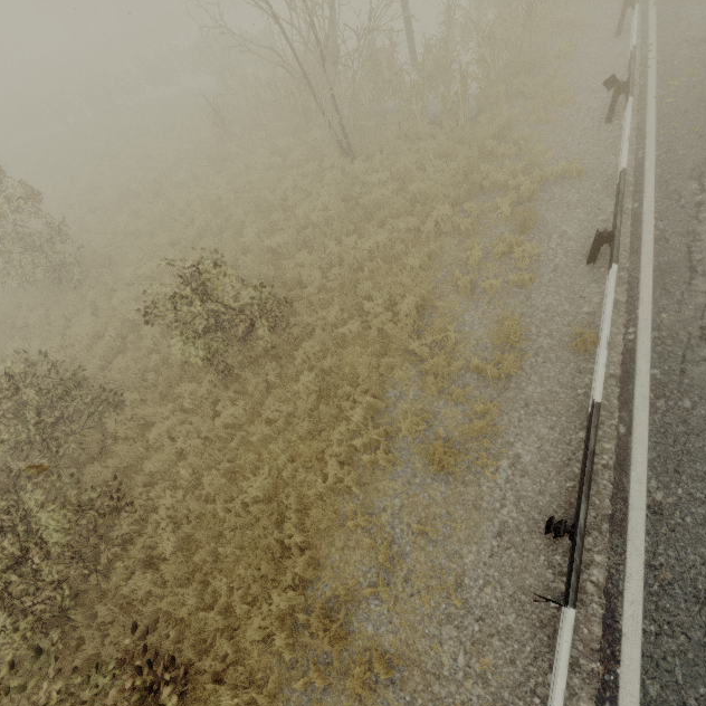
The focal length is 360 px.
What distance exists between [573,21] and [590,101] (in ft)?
17.7

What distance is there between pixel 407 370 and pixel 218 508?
13.5ft

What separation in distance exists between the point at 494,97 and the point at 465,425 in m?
10.5

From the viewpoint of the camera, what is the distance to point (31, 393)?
6.20 meters

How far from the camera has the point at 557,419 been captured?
5468 millimetres

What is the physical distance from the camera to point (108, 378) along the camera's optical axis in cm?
876

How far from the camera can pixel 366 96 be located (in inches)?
480

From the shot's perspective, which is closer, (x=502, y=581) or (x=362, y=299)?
(x=502, y=581)

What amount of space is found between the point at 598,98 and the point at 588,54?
286 cm

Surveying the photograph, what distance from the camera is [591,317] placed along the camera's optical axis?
622cm

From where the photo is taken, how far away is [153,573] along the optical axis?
5.90 metres

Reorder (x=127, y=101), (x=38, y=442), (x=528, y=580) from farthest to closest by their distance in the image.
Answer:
(x=127, y=101) → (x=38, y=442) → (x=528, y=580)

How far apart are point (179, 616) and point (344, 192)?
32.5 ft

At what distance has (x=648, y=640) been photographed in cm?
383

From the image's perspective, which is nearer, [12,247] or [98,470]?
[98,470]

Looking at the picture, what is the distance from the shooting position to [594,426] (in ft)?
15.4

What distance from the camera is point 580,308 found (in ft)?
21.0

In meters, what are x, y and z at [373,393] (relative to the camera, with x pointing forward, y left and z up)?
(6.50, -0.38, -0.74)

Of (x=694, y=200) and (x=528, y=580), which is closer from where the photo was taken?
(x=528, y=580)

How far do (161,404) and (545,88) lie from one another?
1376 centimetres

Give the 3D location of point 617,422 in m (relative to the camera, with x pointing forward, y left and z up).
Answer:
(5.17, -3.83, -1.01)

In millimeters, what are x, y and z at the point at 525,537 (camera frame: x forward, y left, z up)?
(4761, -2306, -2465)

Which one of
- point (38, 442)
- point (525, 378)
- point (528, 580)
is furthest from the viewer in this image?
point (38, 442)
